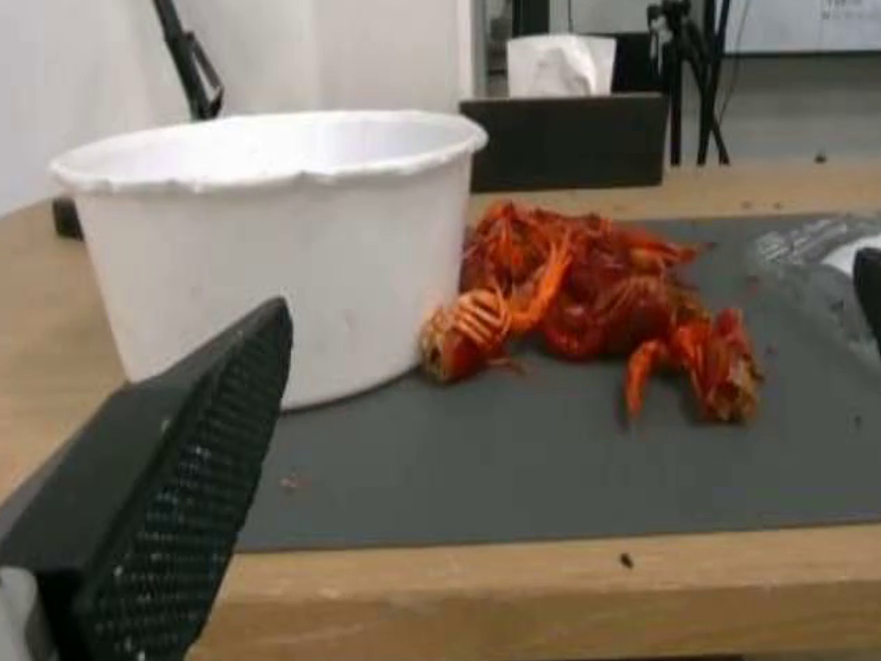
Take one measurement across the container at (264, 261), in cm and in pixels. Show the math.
True span ≈ 17.9 cm
Opposite edges: (94, 270), (460, 252)
Apparent span = √((460 − 94)² + (270 − 252)²) = 366 px
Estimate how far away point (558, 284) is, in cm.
39.7
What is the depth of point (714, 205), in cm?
68.0
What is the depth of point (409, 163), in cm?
31.5
